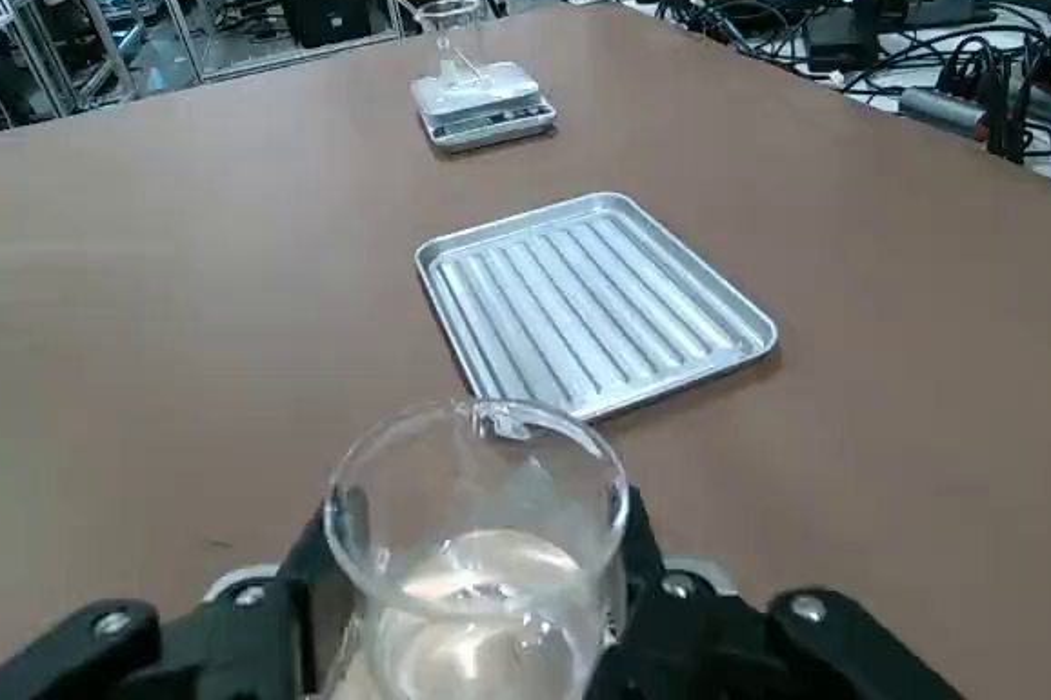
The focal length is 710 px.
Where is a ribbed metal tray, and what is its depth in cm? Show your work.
Location: (573, 308)
Opposite edges: (456, 348), (706, 265)
Span in the image = √((706 − 456)² + (348 − 265)²) = 263 px
True span ≈ 19.5 cm
Depth = focal length × true span / span in the image = 710 × 19.5 / 263 = 52.6 cm
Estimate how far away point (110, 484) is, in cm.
43.5
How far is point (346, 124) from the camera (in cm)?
94.6
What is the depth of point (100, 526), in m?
0.408
